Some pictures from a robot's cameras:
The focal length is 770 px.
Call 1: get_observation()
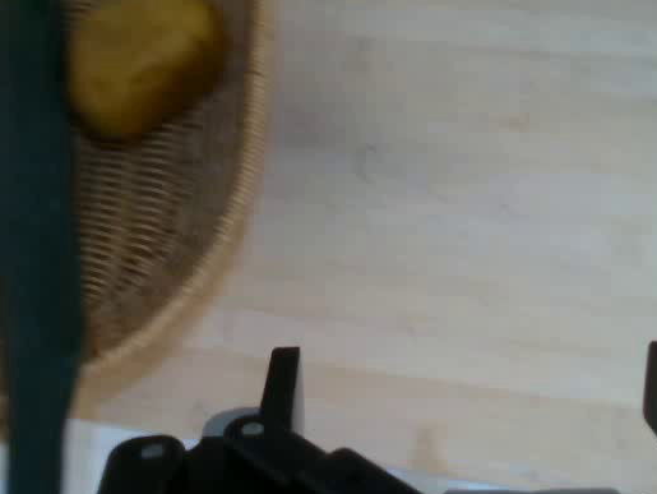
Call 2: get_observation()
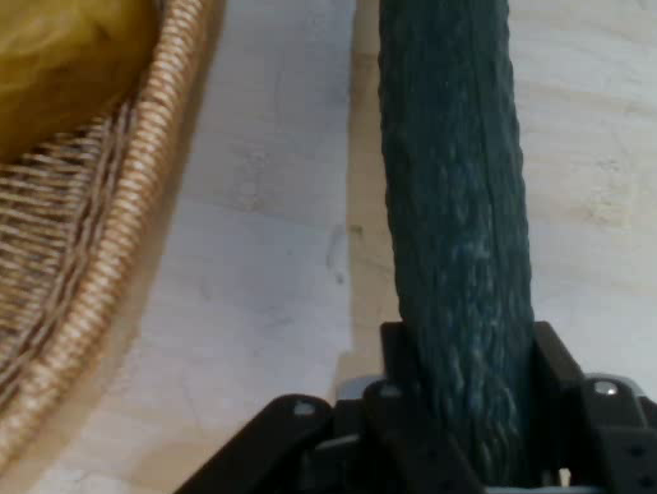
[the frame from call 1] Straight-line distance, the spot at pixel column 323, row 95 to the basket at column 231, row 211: 12.6 centimeters.
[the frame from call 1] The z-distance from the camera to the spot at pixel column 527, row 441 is 38.2 centimeters.
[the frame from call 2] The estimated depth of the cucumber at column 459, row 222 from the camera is 16.2 centimeters.
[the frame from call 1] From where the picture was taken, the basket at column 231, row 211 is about 34.5 centimeters away.
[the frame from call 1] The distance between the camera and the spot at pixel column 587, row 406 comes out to 38.5 centimeters.
